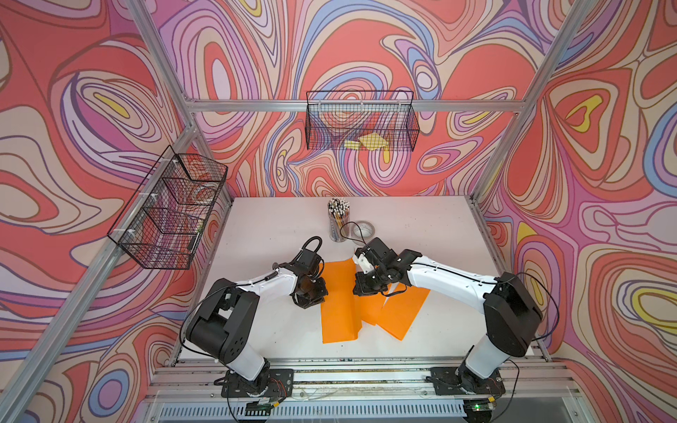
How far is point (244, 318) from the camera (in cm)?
45.8
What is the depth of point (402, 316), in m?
0.880
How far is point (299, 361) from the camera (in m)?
0.818
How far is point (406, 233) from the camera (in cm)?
111.0
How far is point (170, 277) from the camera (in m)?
0.861
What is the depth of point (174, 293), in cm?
86.8
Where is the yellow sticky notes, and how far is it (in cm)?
(373, 141), 93.4 cm
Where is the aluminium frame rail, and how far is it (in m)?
(347, 389), 0.742 m
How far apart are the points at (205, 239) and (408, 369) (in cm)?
89.9
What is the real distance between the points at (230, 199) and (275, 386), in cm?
84.3
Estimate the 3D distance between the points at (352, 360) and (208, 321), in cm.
51.4
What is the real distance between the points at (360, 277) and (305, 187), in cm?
61.5
